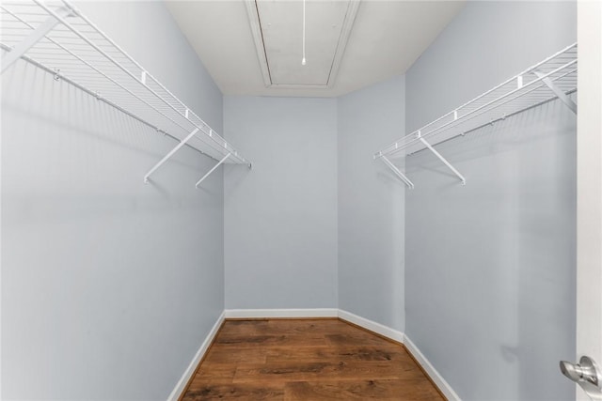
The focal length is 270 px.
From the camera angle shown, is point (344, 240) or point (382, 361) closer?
point (382, 361)

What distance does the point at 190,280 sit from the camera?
1.94 m

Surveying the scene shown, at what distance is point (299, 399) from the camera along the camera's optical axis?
1708mm

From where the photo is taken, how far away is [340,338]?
2.44 m

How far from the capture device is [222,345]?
7.69 ft

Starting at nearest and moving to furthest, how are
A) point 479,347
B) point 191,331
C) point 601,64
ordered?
point 601,64
point 479,347
point 191,331

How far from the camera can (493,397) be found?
1.32 meters

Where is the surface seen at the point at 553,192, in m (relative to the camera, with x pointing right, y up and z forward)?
(0.97, 0.03, 1.03)

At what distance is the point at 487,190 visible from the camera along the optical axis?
4.51 feet

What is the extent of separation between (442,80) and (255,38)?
1.28 m

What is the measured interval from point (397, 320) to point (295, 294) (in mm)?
1035

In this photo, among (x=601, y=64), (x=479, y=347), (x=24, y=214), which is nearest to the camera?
(x=601, y=64)

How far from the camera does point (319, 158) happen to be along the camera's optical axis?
288 cm

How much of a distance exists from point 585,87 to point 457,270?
4.11 ft

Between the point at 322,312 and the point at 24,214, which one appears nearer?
the point at 24,214

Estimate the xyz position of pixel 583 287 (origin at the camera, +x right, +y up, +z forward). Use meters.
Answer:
(0.67, -0.21, 0.63)

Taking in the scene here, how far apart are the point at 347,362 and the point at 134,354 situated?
1.50m

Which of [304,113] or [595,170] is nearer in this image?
[595,170]

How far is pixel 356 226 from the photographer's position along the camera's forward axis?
105 inches

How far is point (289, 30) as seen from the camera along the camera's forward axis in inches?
68.2

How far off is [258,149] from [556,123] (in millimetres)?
2335

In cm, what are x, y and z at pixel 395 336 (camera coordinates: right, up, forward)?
(83, -120, 237)

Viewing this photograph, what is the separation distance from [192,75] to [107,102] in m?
1.06
